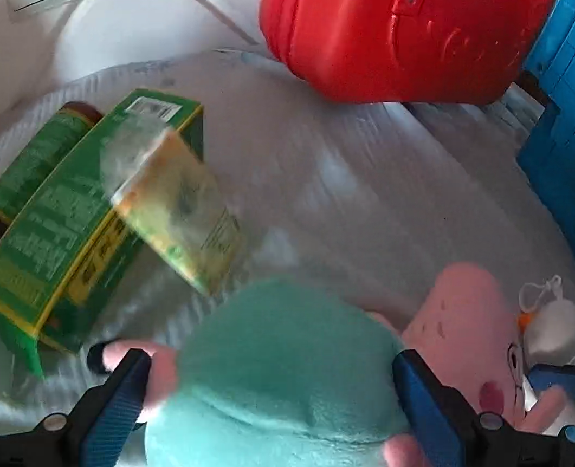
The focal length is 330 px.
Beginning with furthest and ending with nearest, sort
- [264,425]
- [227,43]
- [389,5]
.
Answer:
[227,43]
[389,5]
[264,425]

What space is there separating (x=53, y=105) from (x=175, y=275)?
0.227 metres

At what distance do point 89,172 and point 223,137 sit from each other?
11.7 centimetres

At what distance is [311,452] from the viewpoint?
8.0 centimetres

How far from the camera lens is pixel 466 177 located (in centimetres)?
26.2

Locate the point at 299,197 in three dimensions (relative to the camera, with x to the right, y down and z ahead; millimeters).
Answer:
(8, -24, 223)

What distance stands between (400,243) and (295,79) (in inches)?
7.45

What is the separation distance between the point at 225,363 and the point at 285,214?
0.428ft

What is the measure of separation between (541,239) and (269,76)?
0.299 m

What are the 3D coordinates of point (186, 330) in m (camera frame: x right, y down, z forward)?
(-0.054, 0.051, 0.167)

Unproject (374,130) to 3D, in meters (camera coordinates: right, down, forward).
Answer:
(0.076, -0.090, 0.275)

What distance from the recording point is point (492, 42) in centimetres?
23.2

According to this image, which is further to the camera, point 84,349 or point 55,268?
point 84,349

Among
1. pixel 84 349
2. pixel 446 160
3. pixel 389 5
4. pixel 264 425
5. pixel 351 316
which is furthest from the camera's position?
pixel 446 160

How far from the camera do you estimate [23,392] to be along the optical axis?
5.05 inches

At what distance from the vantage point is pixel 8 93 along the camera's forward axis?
0.230 m

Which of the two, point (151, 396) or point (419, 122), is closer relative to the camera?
point (151, 396)

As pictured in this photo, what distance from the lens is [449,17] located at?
20.0 cm

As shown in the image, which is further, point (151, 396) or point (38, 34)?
point (38, 34)

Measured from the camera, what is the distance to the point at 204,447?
83 millimetres

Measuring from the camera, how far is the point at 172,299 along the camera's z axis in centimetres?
17.5

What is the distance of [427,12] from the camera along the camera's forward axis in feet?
0.632

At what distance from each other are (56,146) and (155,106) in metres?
0.065
